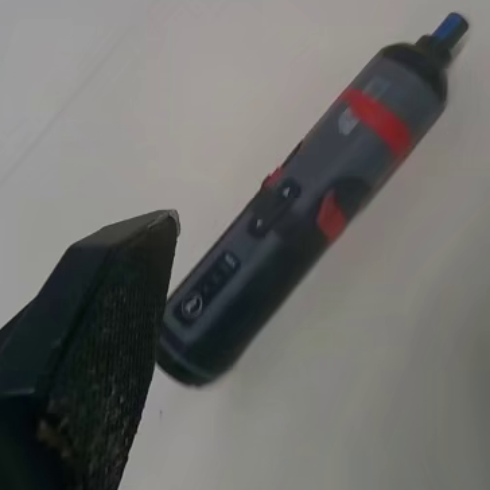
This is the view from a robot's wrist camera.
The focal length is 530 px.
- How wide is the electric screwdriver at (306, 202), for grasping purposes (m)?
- Close to 0.032m.
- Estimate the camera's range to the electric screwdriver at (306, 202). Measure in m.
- The depth is 0.189m.
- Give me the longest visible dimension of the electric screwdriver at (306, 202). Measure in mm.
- That's around 171mm.
